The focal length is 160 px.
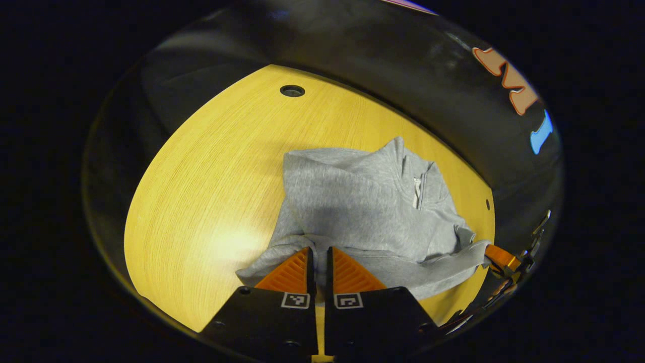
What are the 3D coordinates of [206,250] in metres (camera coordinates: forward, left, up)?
(0.149, 0.147, -0.098)

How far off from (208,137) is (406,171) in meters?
0.344

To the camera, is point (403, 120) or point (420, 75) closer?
point (420, 75)

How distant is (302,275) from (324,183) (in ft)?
0.363

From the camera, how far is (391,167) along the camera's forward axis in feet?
0.810

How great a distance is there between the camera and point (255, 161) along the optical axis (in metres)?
0.215

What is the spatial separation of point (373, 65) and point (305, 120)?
20.3cm

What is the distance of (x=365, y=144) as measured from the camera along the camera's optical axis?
291 mm

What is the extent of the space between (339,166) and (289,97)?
209mm

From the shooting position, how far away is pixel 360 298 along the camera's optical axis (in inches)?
2.51

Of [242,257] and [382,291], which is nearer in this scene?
[382,291]

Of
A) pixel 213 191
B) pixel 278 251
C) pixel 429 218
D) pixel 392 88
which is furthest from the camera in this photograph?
pixel 392 88

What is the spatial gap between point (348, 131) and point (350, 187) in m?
0.167

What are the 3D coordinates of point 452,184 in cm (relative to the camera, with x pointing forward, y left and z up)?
(34.2, -36.2, -0.3)

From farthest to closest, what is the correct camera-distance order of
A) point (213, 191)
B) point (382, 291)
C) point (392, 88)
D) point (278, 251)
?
point (392, 88) → point (213, 191) → point (278, 251) → point (382, 291)

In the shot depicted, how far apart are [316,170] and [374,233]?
0.105 meters

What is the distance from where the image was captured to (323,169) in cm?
17.8

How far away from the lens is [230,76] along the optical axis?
262 millimetres

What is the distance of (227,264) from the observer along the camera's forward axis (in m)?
0.151

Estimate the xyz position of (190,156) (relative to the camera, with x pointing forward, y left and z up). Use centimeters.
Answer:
(18.5, 20.5, 4.7)

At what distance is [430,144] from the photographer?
37.0cm

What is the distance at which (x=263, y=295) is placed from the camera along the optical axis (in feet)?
0.207

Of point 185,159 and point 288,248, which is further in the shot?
point 185,159
